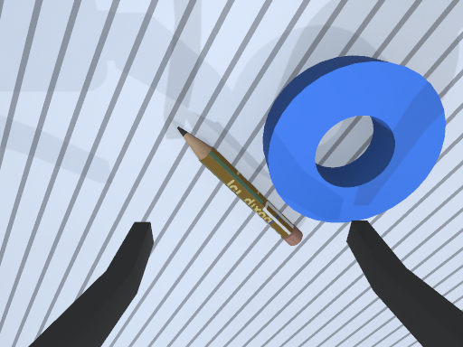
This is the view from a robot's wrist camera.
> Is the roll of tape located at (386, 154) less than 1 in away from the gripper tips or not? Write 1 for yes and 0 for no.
0
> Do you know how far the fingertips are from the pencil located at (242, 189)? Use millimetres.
Approximately 22 mm.
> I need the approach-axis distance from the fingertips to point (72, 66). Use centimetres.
Roughly 2.8 cm.
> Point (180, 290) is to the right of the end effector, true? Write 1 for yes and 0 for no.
0
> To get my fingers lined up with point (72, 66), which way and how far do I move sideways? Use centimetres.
About 7.2 cm left.
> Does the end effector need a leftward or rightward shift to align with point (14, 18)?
My answer: left.
